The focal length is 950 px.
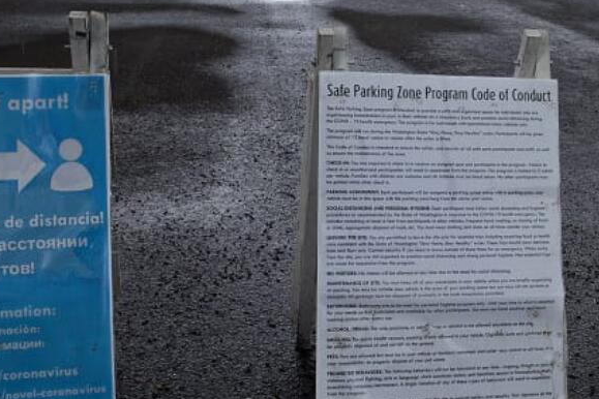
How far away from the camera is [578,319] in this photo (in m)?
4.10

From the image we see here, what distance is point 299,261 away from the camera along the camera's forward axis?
11.8 feet

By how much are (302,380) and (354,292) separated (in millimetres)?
846

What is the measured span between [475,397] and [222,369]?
1.11 metres

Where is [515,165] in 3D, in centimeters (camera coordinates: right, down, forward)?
(70, -11, 300)

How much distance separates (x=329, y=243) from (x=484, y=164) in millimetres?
556

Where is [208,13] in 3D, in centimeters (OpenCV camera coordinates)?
(-133, -274, 1402)

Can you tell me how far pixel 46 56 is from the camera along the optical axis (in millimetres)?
10237

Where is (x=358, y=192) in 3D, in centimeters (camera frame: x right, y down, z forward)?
(18, -2, 293)

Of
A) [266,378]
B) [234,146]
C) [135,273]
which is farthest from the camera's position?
[234,146]

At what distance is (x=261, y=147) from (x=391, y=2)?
32.1ft

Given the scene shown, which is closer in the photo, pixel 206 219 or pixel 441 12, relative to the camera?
pixel 206 219

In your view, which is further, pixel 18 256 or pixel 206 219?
pixel 206 219

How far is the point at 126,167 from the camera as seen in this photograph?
629 centimetres

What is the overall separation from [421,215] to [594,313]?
5.20ft

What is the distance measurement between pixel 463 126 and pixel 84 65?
3.94 ft

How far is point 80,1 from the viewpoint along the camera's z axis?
15318 mm

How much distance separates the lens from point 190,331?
158 inches

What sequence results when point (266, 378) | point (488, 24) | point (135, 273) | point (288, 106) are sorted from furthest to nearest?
1. point (488, 24)
2. point (288, 106)
3. point (135, 273)
4. point (266, 378)

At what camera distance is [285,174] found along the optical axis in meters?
6.17

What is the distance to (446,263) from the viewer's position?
9.76 feet

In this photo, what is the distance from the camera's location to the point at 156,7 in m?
14.6

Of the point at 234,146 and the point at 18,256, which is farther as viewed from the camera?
the point at 234,146
